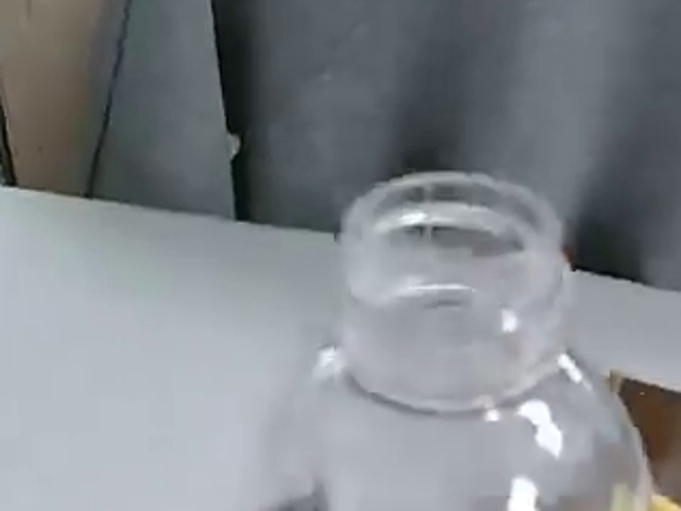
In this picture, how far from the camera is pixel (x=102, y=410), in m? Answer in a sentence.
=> Pixel (x=102, y=410) sits 0.378 m from the camera.
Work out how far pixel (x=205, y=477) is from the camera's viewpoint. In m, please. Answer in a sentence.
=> In camera coordinates, pixel (x=205, y=477) has a depth of 0.354 m.
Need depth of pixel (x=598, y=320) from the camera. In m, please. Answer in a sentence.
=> Relative to the camera, pixel (x=598, y=320) sits at a depth of 0.441 m.
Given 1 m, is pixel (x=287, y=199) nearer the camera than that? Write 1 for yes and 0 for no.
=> 1
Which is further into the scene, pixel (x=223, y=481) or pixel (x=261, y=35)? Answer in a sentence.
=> Depth comparison of pixel (x=223, y=481) and pixel (x=261, y=35): the farther is pixel (x=261, y=35).
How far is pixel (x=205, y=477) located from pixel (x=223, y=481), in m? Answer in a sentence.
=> The actual distance between pixel (x=205, y=477) and pixel (x=223, y=481) is close to 0.007 m.
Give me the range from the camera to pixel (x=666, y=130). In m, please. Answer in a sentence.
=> Pixel (x=666, y=130) lies at roughly 0.421 m from the camera.
